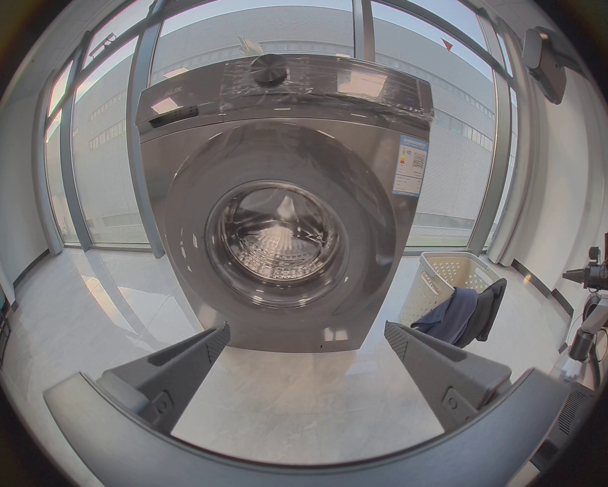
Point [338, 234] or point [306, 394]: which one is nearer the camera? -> The closer one is point [338, 234].
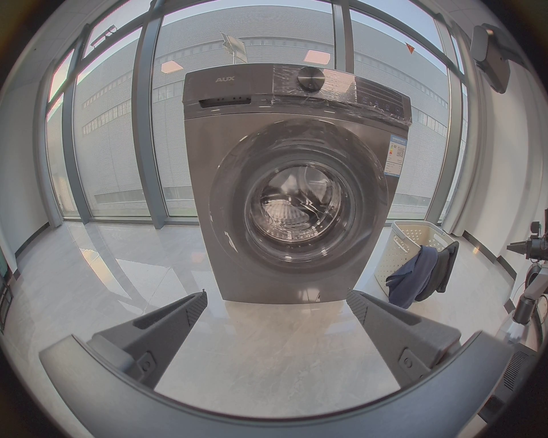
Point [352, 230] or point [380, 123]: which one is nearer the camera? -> The closer one is point [380, 123].
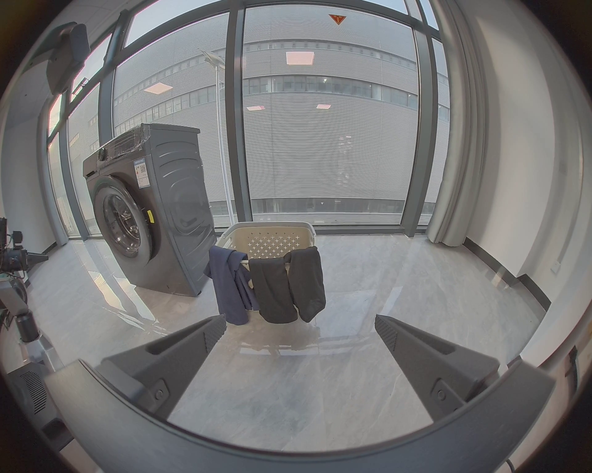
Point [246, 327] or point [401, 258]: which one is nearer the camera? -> The closer one is point [246, 327].
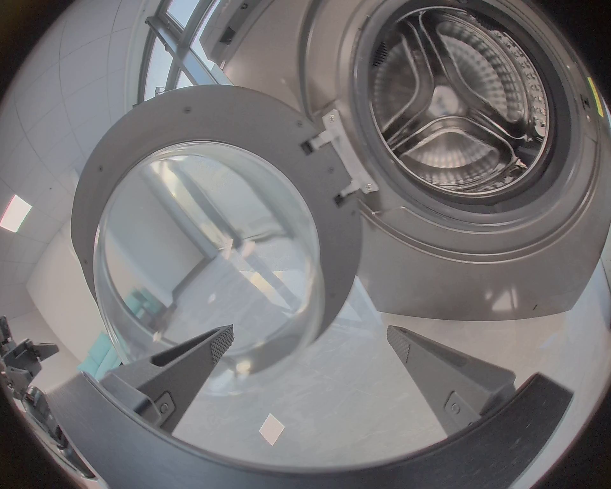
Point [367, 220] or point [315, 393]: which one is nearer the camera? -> The closer one is point [367, 220].
